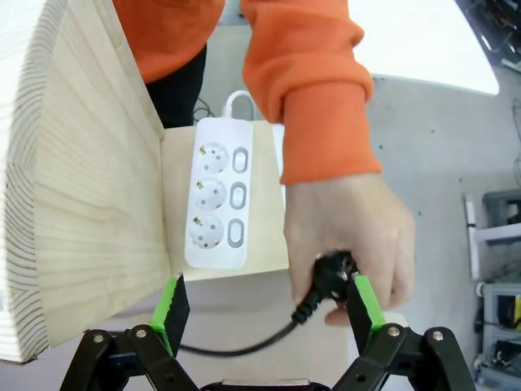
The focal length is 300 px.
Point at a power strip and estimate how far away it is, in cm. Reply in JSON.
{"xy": [216, 243], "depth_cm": 31.4}
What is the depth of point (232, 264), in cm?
31.3
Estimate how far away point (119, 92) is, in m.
0.19
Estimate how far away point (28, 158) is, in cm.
7.9
